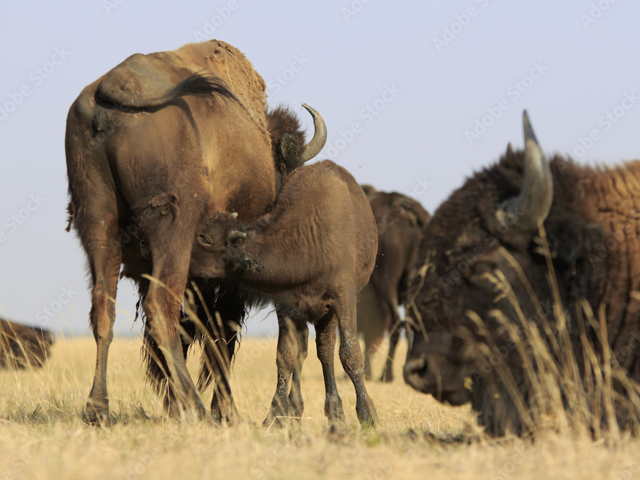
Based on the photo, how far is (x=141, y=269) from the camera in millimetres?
14105

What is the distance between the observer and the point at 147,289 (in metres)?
14.6

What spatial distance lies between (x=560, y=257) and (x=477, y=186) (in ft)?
2.65

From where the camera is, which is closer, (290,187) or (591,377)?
(591,377)

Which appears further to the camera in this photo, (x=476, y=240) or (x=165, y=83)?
(x=165, y=83)

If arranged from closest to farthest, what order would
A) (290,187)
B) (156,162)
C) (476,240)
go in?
(476,240) < (156,162) < (290,187)

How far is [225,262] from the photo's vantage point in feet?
44.1

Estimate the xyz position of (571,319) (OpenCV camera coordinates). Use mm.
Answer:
(1494, 475, 8949)

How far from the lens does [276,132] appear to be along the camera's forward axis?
53.5 ft

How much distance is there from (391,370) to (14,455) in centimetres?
1777

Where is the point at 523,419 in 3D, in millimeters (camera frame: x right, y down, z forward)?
(1180, 1047, 8751)

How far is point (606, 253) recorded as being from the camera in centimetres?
876

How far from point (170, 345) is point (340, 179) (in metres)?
3.49

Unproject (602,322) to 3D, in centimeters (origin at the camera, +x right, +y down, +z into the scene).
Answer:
(162, 47, 867)

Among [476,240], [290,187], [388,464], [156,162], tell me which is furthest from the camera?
[290,187]

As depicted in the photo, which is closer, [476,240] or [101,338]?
[476,240]

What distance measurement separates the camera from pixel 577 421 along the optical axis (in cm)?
835

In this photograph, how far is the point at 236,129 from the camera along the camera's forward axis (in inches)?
553

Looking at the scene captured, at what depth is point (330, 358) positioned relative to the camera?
14.7 m

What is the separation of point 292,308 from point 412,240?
1369cm

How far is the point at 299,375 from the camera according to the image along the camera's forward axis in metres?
14.5

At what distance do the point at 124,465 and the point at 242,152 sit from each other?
6909mm

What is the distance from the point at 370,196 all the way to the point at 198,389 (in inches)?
582
